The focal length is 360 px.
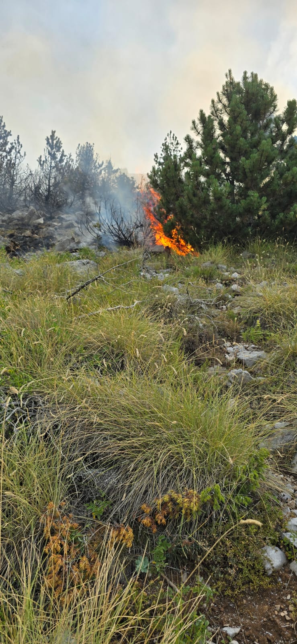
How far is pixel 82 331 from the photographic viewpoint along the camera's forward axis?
331cm

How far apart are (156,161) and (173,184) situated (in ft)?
4.16

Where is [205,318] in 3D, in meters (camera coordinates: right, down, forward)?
(0.66, -0.04, 4.14)

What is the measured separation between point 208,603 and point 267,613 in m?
0.25

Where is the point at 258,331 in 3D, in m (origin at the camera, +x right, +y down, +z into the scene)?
(1.13, 0.10, 3.71)

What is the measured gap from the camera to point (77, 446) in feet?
7.23

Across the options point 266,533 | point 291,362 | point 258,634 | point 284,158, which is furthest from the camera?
point 284,158

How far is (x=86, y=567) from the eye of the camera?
1.56m

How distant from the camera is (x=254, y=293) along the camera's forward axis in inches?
175

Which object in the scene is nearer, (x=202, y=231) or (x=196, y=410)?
(x=196, y=410)

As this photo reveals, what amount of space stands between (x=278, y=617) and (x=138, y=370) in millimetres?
1820

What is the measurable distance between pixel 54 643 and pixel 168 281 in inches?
171

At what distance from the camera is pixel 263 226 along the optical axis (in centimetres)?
664

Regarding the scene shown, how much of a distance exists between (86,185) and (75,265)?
11.8 m

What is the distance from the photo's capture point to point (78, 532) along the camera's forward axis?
68.1 inches

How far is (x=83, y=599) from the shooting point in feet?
4.72

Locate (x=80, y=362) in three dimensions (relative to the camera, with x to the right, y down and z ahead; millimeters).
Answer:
(-585, 348, 3100)

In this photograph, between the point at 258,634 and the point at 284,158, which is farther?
the point at 284,158

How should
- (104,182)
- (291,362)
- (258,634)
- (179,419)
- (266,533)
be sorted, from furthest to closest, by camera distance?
(104,182) > (291,362) > (179,419) > (266,533) > (258,634)

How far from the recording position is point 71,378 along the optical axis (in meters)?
2.58

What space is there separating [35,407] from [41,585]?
1.12m

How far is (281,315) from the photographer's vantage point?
3.89 metres

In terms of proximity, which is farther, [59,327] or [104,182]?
[104,182]
